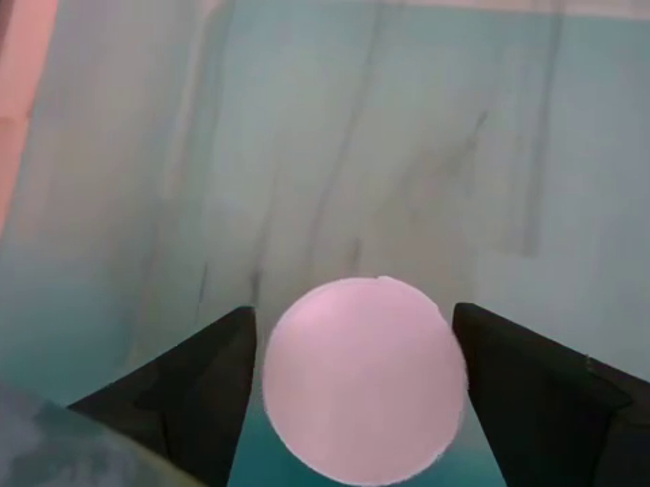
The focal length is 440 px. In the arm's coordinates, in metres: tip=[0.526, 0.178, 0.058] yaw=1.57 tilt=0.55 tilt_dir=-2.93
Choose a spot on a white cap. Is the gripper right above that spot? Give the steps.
White cap: at (364, 379)
Spot straight below the gripper: (352, 324)
Gap right in the image ≈ 0.003 m
Gap up in the image ≈ -0.012 m
Image right, in the arm's axes = (cos(yaw), sin(yaw)) = (cos(1.57), sin(1.57)) = (0.001, 1.000)
Image up, in the arm's axes = (-sin(yaw), cos(yaw)) = (-1.000, 0.001)
Move = gap right * image right + gap up * image up = 0.003 * (0.001, 1.000) + (-0.012) * (-1.000, 0.001) = (0.012, 0.003) m
Goal = tip + move = (0.526, 0.178) + (0.012, 0.003) = (0.538, 0.181) m
Distance to move = sqrt(0.012^2 + 0.003^2) = 0.012 m
Lined up (within 0.02 m)? 0.012 < 0.02, so yes
